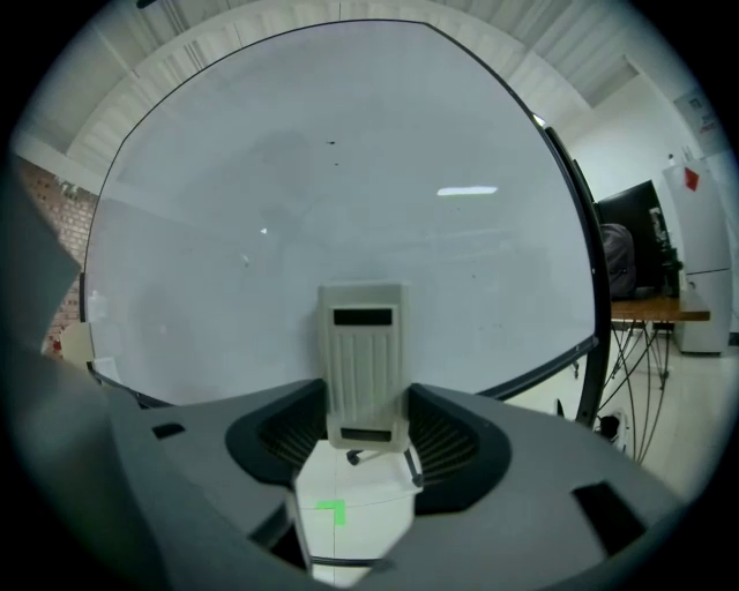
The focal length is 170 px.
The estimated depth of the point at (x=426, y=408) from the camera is 7.8 cm.
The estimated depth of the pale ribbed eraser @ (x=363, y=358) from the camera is 9.5 cm.
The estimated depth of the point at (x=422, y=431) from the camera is 8.0 cm.
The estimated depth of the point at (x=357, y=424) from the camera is 9.6 cm.
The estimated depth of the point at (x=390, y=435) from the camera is 9.4 cm.
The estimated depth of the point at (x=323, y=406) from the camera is 9.7 cm.
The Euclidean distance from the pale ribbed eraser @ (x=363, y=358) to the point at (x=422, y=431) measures 5.5 cm.
